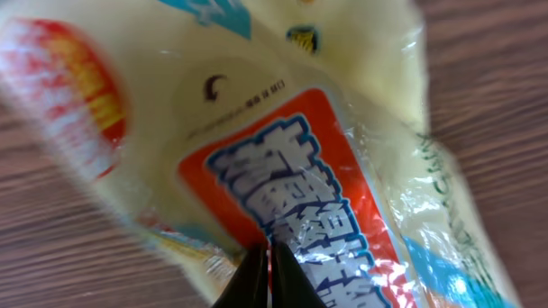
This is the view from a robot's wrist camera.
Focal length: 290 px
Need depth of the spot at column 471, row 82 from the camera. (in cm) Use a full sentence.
From where the picture was taken, the spot at column 471, row 82 is about 10.7 cm away.
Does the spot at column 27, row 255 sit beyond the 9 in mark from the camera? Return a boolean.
false
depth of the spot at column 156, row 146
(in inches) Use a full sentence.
Relative to the camera, the spot at column 156, row 146 sits at a depth of 4.2 in.
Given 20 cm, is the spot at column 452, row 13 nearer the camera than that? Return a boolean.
true
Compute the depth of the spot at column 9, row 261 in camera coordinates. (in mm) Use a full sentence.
The spot at column 9, row 261 has a depth from the camera of 134 mm.
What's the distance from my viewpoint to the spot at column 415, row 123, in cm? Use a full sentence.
The spot at column 415, row 123 is at a depth of 10.8 cm.
